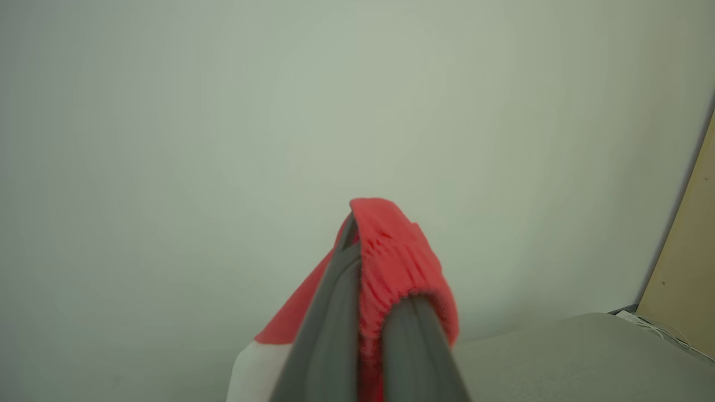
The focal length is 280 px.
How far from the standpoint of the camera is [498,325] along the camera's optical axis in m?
0.798

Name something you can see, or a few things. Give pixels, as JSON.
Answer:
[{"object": "pale wall", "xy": [223, 111]}]

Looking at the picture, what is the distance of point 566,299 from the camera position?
818mm

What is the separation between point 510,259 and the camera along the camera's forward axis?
0.718 metres

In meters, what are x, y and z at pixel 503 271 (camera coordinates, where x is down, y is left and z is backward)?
(0.138, -0.388, -0.729)

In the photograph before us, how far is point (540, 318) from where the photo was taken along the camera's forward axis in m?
0.824

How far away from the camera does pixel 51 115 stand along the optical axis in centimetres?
41.9

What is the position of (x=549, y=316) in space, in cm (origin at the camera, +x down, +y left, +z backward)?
(30.2, -59.2, -83.1)

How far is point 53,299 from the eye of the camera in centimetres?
49.1

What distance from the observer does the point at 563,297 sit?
0.813 m

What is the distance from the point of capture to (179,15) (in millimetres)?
386
